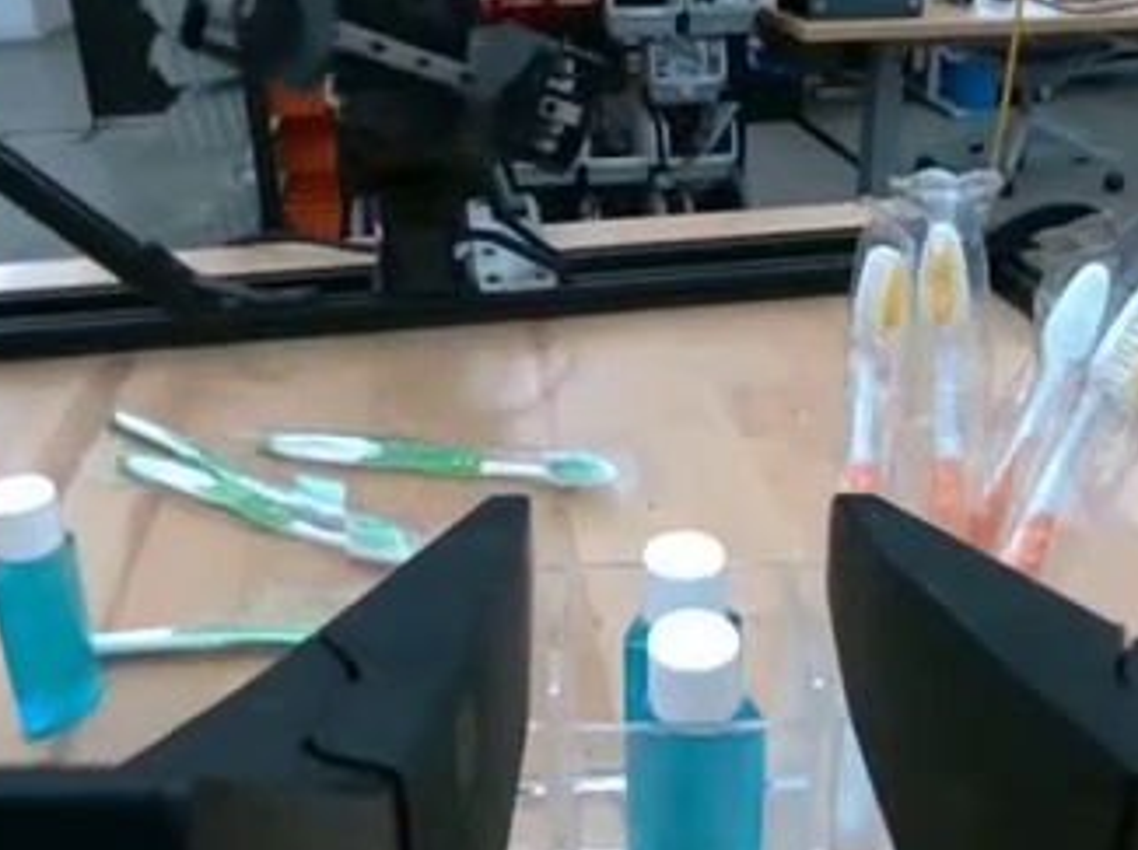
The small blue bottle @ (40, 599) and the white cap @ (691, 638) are 22cm apart.
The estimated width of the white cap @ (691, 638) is 2cm.
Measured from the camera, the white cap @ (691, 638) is 28cm away.
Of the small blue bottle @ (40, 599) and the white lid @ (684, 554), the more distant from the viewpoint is the small blue bottle.
